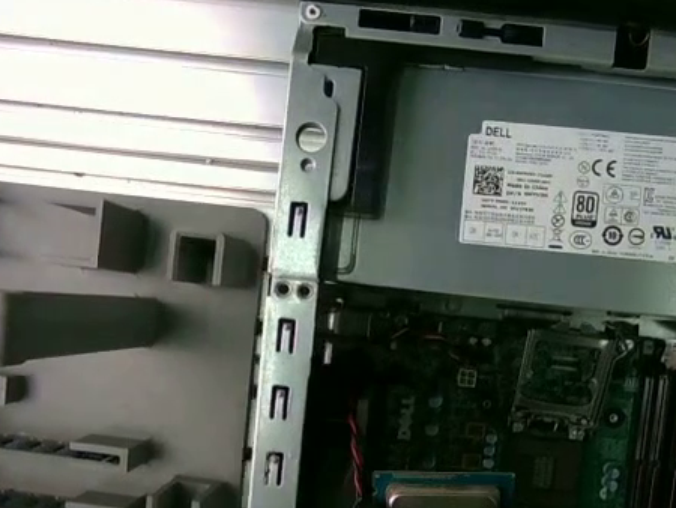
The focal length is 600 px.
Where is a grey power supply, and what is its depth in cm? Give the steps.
Position in the image: (550, 188)
Edge pixels: (530, 303), (553, 73)
Span in the image = √((553 - 530)² + (303 - 73)²) = 231 px
True span ≈ 7.9 cm
Depth = focal length · true span / span in the image = 600 · 7.9 / 231 = 20.5 cm
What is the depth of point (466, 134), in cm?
20.4
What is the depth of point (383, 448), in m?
0.35
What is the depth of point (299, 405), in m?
0.19
